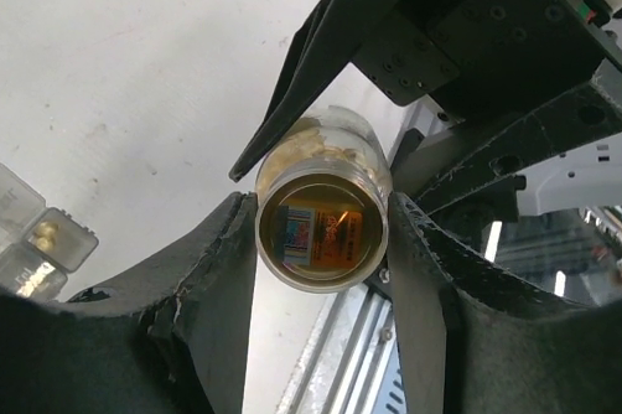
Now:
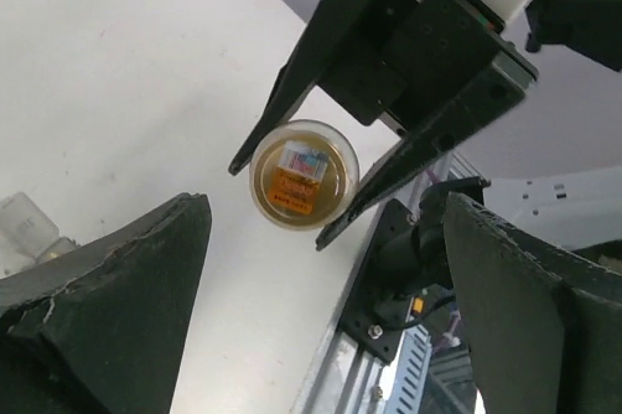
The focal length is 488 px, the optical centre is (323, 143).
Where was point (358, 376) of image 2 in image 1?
[367, 319]
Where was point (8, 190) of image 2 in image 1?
out of view
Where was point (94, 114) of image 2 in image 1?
[78, 54]
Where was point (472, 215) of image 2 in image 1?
on the gripper
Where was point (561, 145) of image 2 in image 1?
hidden
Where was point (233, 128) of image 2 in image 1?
[238, 58]
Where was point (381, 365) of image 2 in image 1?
[390, 306]
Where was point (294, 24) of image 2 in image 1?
out of view
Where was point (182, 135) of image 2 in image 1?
[180, 72]
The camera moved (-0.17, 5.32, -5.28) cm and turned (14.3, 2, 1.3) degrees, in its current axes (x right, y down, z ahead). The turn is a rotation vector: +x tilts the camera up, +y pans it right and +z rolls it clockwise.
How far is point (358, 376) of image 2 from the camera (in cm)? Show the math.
In image 1: (367, 319)
Lens distortion: small
With the camera's turn undone = (367, 319) rotated by (-14.3, -2, -1.3) degrees = (361, 472)
Shift in y = 472 - 376 = 96 px
Pixels from centre = 472 - 143 = 329 px
Depth = (focal length · move down - pixels from centre · move ahead) / shift = (488 · 5.32 - 329 · (-5.28)) / 96 = (2596.16 - (-1737.12)) / 96 = 4333.28 / 96 = 45.1 cm
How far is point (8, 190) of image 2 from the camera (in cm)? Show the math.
In image 1: out of view, so can't triangulate
Estimated depth ≈ 34.5 cm
